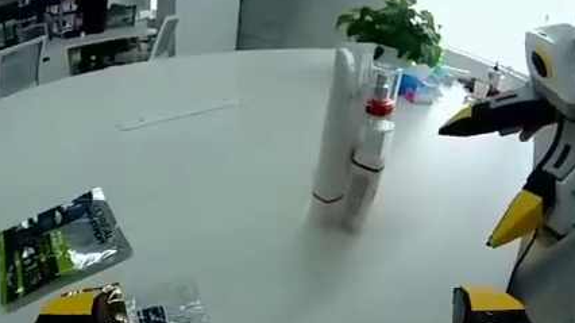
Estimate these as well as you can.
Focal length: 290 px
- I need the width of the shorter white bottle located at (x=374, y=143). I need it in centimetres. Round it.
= 3
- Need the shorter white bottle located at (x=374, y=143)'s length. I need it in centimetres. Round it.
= 15
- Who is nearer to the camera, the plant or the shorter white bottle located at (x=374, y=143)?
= shorter white bottle
